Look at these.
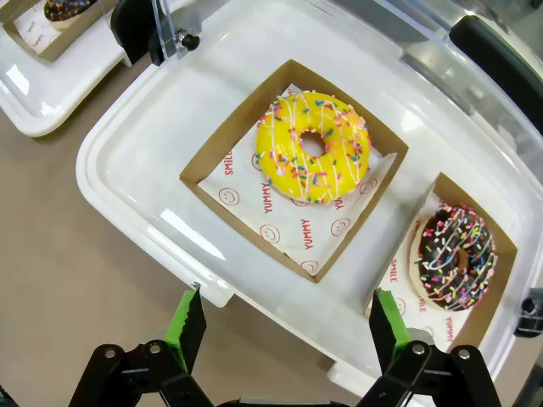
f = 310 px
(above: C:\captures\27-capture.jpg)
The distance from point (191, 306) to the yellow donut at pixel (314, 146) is 6.8 inches.
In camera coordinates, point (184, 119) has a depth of 9.8 inches.
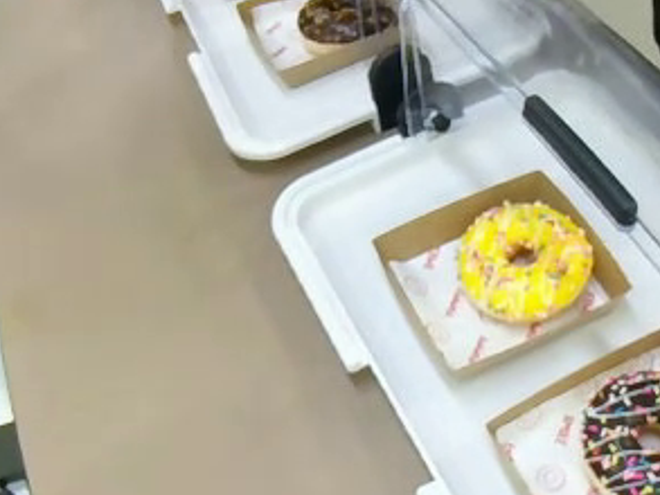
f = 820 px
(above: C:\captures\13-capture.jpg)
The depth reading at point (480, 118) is 26.1 inches.
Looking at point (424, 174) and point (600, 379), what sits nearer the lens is point (600, 379).
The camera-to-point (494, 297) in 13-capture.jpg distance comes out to 21.6 inches.
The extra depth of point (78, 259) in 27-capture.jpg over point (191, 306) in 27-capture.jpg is 3.9 inches.
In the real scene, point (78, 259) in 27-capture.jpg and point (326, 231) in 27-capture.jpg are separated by 8.5 inches, point to point.
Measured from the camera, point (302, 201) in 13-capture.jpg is 25.2 inches away.
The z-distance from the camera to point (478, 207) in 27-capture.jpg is 9.3 inches.
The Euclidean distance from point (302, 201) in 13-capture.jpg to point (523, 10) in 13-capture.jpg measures 8.8 inches.
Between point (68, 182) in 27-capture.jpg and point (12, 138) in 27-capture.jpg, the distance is 4.2 inches.
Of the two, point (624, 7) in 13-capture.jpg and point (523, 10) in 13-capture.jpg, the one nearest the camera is point (523, 10) in 13-capture.jpg.
